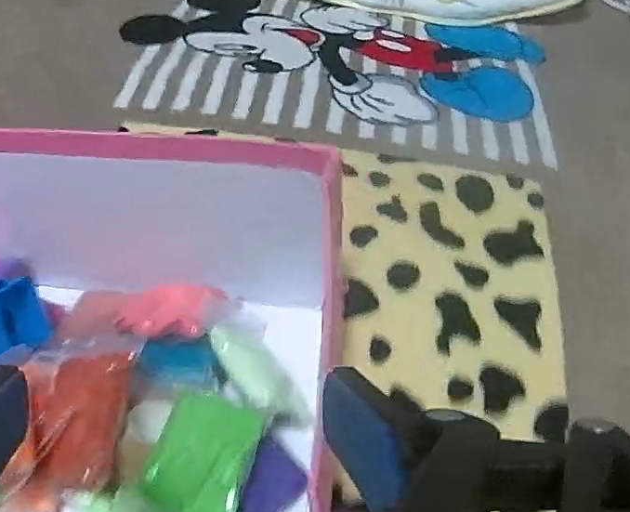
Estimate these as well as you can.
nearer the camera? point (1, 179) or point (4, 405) point (4, 405)
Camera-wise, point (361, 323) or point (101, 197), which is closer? point (101, 197)
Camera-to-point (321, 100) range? 54.1 centimeters
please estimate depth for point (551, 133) 53.3 centimeters
